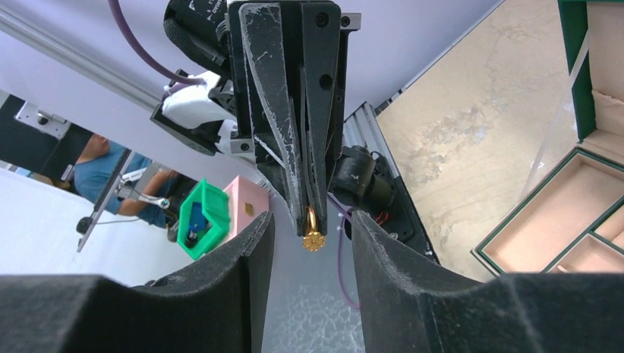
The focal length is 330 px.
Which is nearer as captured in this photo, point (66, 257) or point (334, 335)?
point (334, 335)

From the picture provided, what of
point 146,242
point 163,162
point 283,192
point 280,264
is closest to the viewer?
point 283,192

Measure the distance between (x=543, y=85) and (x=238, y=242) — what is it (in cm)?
54.5

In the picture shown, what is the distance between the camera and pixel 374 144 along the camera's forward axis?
2.351ft

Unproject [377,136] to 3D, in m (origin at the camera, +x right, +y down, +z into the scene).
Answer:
(0.143, -0.088, 0.720)

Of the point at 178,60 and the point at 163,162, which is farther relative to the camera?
the point at 163,162

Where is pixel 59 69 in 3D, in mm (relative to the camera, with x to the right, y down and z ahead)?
(-548, -232, 717)

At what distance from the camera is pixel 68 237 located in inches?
76.29

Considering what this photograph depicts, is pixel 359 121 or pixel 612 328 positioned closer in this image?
pixel 612 328

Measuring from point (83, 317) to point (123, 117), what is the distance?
0.91 m

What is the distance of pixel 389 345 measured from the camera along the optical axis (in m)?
0.07

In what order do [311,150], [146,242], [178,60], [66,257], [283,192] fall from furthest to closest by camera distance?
[146,242] > [66,257] > [178,60] > [283,192] > [311,150]

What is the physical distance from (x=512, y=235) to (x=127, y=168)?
126.7 cm

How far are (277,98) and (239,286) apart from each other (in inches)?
4.68

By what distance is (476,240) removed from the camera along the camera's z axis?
0.45 meters

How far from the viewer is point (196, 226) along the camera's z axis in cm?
82.1

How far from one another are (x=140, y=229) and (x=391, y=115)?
2055mm

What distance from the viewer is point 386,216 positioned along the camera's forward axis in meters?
0.59

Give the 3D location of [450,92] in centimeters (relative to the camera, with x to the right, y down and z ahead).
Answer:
(26.0, -15.8, 61.5)

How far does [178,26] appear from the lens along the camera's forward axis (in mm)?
245

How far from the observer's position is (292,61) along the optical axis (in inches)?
7.19

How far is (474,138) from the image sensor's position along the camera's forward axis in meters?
0.53

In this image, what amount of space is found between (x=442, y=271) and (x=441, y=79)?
0.65 metres
